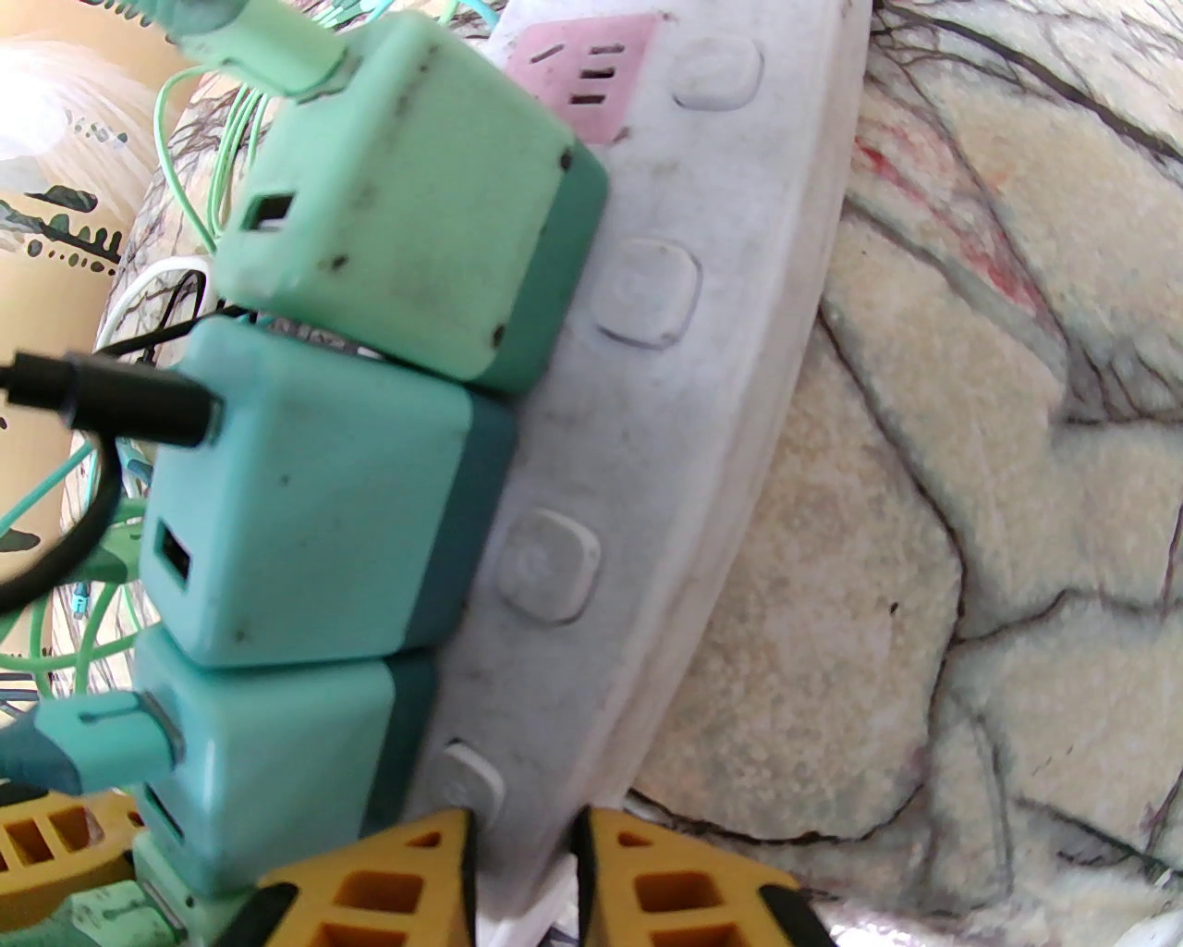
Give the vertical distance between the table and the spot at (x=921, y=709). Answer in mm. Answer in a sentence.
It's 0mm up.

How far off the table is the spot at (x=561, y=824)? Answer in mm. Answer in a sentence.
Its height is 29mm.

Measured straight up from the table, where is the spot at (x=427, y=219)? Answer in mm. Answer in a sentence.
Its height is 61mm.

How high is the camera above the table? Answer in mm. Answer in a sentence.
It's 107mm up.

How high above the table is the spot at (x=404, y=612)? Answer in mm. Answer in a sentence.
Its height is 44mm.

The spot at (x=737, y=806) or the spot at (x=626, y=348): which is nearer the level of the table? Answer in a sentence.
The spot at (x=737, y=806) is lower.

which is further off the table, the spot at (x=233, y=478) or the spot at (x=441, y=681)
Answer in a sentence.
It's the spot at (x=233, y=478).

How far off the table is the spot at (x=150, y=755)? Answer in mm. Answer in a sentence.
It's 80mm up.

